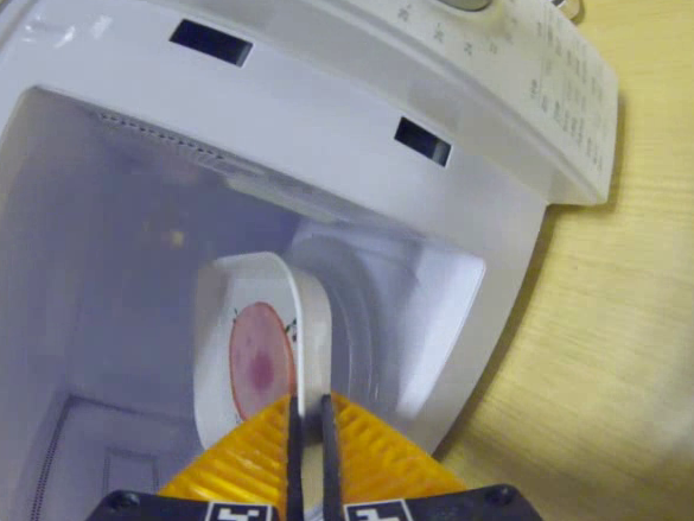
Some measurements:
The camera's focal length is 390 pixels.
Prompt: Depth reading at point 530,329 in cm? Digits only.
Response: 16.1

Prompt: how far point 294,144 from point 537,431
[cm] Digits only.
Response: 16.2

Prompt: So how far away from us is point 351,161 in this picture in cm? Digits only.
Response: 11.5

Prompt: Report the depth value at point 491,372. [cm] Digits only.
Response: 16.9

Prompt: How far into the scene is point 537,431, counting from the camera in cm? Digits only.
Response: 13.7

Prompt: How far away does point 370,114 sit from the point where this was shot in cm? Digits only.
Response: 11.4

